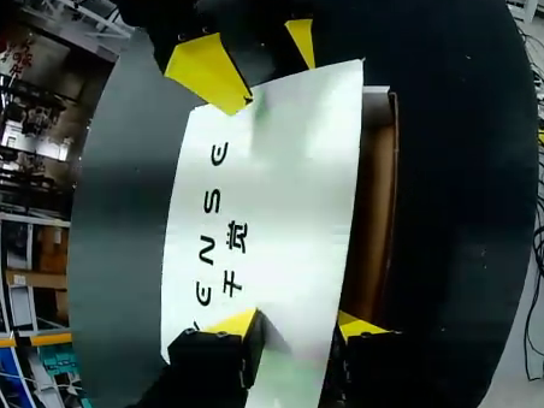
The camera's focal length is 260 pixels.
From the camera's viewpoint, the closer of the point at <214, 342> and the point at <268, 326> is the point at <214, 342>.
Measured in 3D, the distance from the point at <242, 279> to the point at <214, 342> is 3.8 cm.
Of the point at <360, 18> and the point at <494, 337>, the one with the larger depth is the point at <360, 18>.
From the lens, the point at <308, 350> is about 8.7 cm away.
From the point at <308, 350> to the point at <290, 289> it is 2.6 cm.
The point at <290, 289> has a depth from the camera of 9.5 cm.
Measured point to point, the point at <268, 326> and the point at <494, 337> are 13.3 cm apart.
